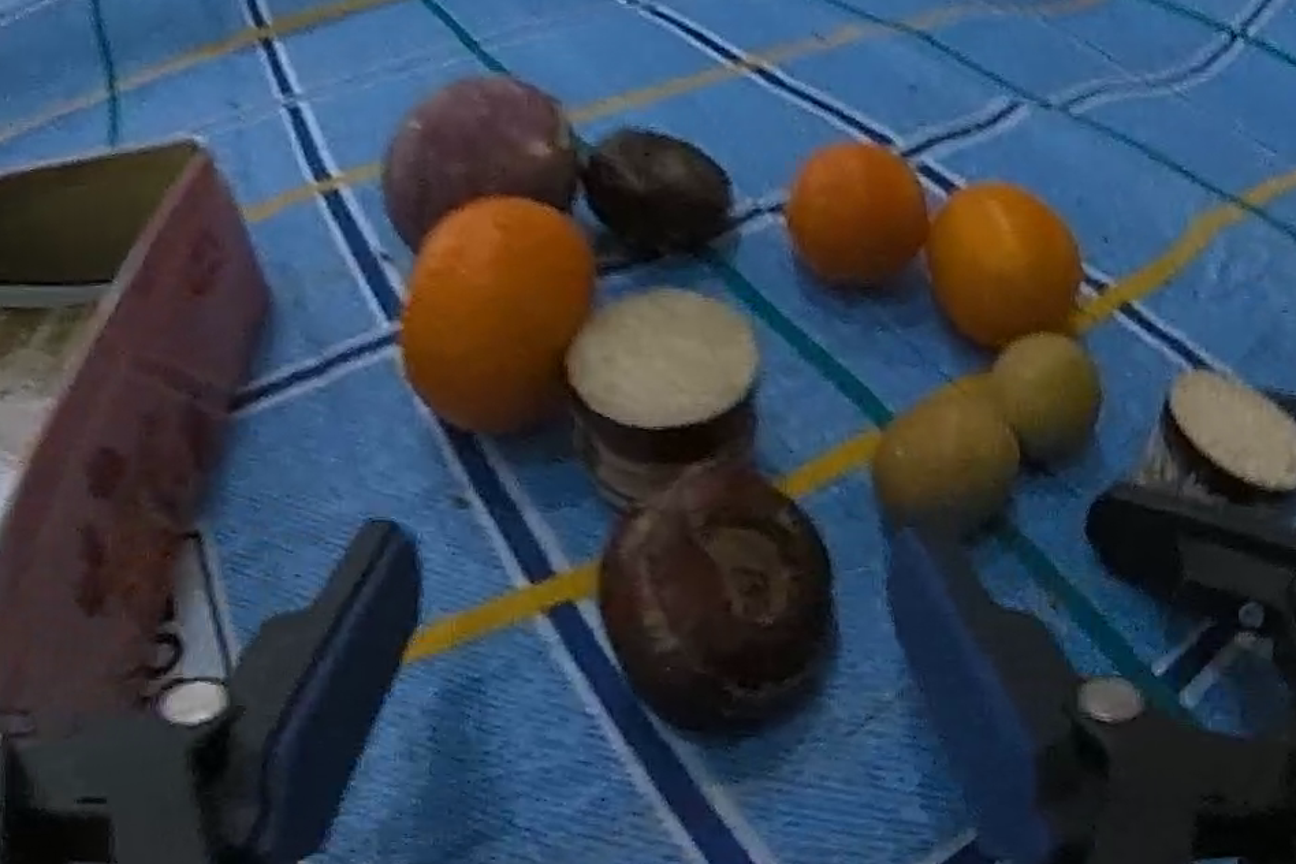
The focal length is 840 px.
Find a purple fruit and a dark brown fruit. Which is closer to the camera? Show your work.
Purple fruit: pixel (488, 134), depth: about 18.4 cm
Dark brown fruit: pixel (717, 584), depth: about 11.5 cm
Compare the depths: 11.5 < 18.4
Closer to the camera: dark brown fruit
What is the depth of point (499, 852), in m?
0.105
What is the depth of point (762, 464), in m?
0.162
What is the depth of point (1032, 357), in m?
0.152
